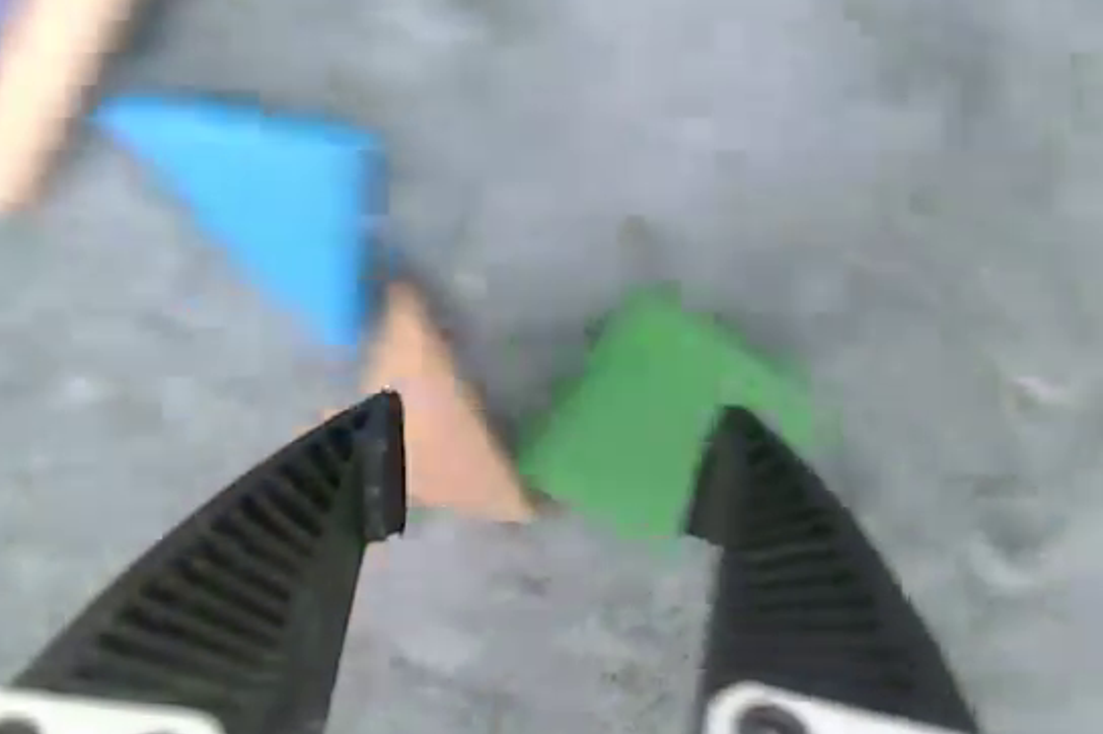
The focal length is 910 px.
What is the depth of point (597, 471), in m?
0.143
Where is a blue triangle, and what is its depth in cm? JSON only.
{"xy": [280, 187], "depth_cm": 12.2}
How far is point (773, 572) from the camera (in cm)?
9.4
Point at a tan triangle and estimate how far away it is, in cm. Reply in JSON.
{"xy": [461, 471], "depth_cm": 14.5}
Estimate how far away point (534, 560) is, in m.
0.160
